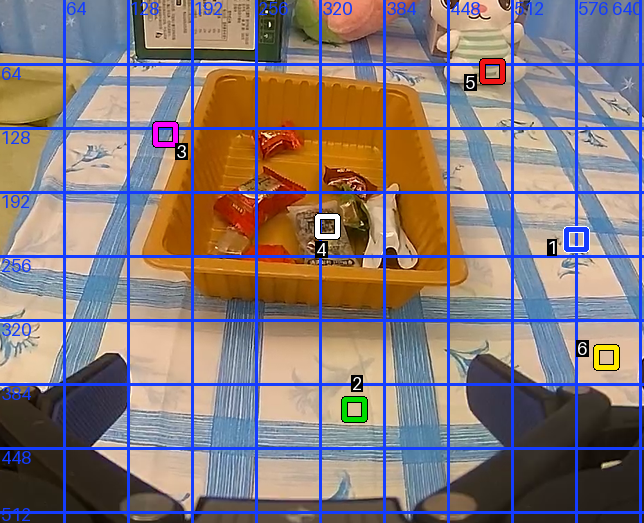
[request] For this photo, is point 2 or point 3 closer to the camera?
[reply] point 2
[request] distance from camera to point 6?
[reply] ~37.1 centimeters
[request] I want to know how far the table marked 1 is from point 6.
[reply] ~13.9 centimeters
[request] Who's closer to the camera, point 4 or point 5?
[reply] point 4
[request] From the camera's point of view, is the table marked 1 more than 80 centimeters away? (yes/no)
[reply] no
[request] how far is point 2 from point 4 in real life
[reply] ~15.2 centimeters
